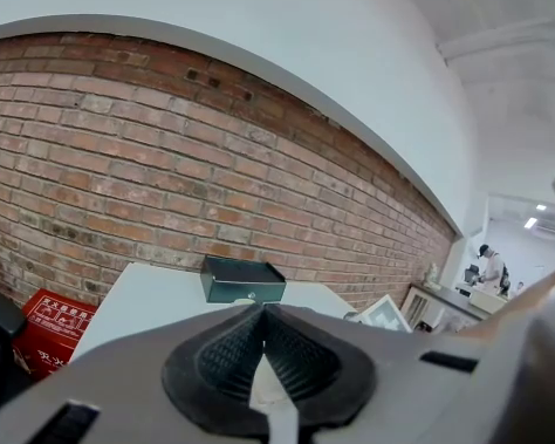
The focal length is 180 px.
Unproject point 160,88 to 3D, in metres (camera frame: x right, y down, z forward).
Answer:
(-0.349, -0.409, 0.393)

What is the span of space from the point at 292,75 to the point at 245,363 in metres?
0.61

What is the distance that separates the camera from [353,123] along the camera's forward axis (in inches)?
23.43

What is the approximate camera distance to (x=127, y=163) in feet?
1.32

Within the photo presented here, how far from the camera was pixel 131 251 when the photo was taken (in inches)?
17.99

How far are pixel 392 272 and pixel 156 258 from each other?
141.8 cm

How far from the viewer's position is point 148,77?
0.36 meters

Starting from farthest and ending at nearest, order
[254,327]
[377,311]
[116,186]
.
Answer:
[116,186], [377,311], [254,327]

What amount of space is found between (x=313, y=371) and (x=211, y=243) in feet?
1.81

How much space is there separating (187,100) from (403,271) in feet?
5.59

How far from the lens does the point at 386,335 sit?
0.211 ft

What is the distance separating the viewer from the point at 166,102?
1.353 feet

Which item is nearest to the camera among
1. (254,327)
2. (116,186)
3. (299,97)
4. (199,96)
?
(254,327)

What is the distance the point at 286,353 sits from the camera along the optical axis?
86 mm

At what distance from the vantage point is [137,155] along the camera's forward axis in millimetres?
412

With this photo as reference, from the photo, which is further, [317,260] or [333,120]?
[317,260]

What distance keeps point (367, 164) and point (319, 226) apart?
40.5 centimetres

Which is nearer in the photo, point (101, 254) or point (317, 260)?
point (101, 254)

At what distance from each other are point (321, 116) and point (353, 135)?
19.2 centimetres

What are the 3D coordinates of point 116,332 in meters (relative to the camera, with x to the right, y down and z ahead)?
(-0.294, 0.210, 0.223)

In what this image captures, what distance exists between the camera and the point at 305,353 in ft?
0.24

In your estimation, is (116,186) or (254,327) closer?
(254,327)

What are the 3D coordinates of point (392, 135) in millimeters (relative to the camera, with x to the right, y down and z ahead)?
(500, -366, 647)
